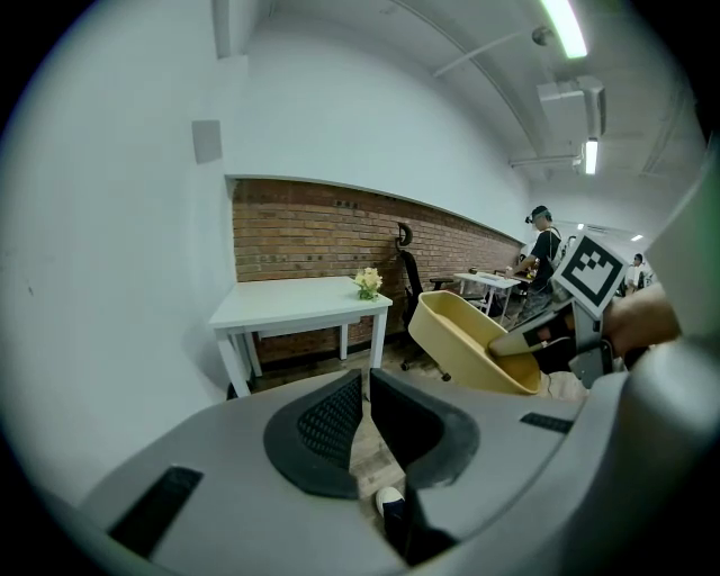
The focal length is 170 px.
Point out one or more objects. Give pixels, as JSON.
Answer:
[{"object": "container", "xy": [473, 341]}]

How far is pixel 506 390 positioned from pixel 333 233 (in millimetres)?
1275

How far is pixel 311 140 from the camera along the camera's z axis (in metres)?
0.857

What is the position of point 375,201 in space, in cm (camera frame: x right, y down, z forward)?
(10.1, -70.9, 131.8)

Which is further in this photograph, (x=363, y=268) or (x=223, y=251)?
(x=363, y=268)

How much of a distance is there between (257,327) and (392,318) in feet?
4.437

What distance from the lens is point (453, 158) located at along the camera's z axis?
1458mm

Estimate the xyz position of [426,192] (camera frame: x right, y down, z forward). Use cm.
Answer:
(58.7, -86.9, 139.0)

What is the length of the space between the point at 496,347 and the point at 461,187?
2.087 metres

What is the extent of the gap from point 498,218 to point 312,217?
2.798m

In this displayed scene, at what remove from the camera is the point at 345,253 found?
1.315m

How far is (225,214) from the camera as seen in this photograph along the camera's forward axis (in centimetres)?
79.1

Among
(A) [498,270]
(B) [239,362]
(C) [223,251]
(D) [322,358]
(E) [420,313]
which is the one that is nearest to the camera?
(E) [420,313]

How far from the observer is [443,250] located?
1845 mm

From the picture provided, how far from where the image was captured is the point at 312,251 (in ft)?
3.904

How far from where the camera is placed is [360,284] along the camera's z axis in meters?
0.805

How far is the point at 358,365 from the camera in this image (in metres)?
1.419

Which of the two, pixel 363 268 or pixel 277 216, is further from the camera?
pixel 363 268
